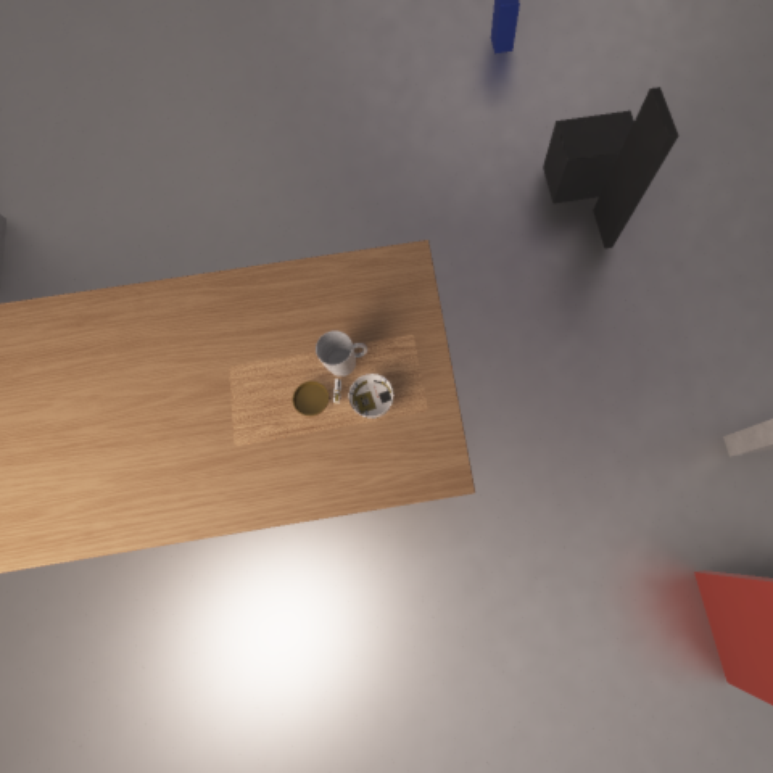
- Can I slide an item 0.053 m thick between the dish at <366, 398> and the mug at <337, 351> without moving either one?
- nope
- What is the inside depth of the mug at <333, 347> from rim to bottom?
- ~0.096 m
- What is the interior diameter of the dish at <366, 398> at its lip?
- ~0.101 m
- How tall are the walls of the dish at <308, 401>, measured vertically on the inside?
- ~0.015 m
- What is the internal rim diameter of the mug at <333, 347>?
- ~0.081 m
